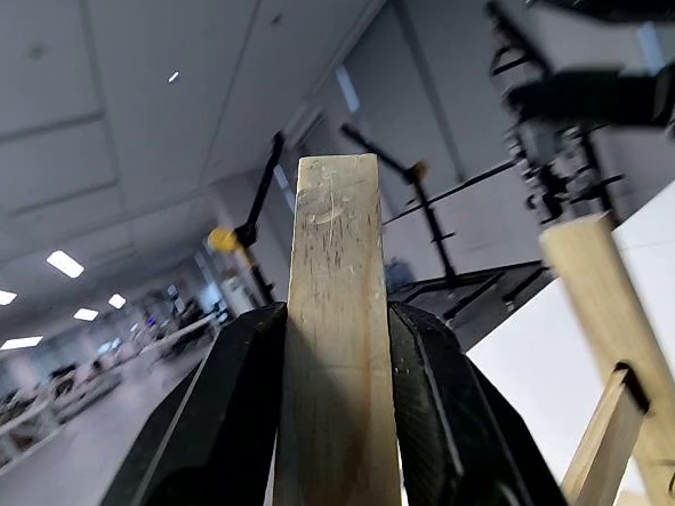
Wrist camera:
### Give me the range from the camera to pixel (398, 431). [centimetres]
7.3

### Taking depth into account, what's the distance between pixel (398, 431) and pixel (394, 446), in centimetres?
0.3

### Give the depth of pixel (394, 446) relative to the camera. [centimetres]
7.2

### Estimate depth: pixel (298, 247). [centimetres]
10.6

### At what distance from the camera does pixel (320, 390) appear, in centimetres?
8.0

